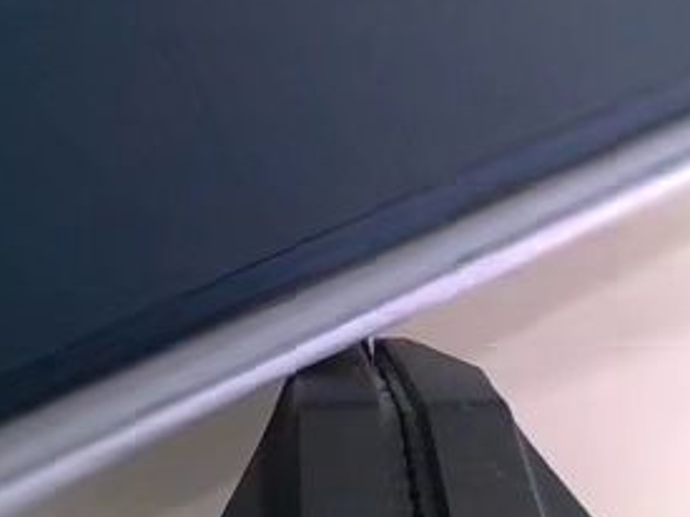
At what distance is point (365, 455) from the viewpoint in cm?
7.2

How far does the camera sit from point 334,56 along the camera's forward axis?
92 mm

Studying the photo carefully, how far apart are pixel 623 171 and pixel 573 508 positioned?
0.155 feet

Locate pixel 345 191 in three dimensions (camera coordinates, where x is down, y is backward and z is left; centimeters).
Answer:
(-0.6, -9.2, 0.0)

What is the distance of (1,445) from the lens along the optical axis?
3.16 inches

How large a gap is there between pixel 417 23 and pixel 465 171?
15mm

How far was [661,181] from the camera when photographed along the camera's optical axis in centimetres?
11.1

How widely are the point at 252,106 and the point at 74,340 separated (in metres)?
0.03

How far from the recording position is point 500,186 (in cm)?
9.9

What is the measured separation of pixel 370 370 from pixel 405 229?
0.054ft

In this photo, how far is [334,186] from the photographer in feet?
0.30

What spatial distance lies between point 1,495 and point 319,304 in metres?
0.03

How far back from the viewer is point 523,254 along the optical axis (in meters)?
0.10

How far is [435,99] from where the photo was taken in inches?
3.76

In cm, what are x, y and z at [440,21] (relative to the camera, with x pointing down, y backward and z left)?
(-2.3, -9.6, -0.9)

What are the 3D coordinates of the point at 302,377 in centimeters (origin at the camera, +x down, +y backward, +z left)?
(1.0, -8.1, 0.4)

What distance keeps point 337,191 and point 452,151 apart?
1.3cm

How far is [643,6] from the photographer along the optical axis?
0.348 feet
